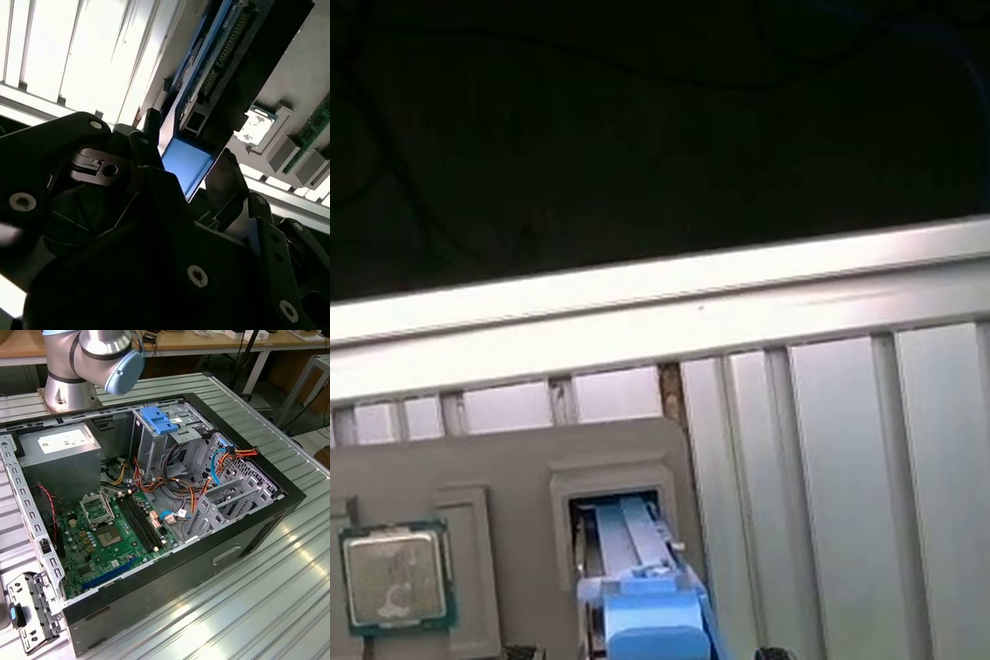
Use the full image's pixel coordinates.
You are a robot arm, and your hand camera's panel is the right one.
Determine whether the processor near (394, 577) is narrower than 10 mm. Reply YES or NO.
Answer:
NO
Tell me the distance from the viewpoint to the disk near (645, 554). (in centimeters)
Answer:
In camera coordinates, the disk near (645, 554) has a depth of 17.6 cm.
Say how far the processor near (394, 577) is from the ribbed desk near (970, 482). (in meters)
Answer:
In the real scene, the processor near (394, 577) and the ribbed desk near (970, 482) are separated by 0.210 m, point to point.
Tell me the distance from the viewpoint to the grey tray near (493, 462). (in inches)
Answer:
The distance from the camera to the grey tray near (493, 462) is 10.9 in.
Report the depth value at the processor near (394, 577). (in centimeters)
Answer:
The depth of the processor near (394, 577) is 26.3 cm.
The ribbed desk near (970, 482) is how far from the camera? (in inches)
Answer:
The distance between the lens and the ribbed desk near (970, 482) is 11.4 in.
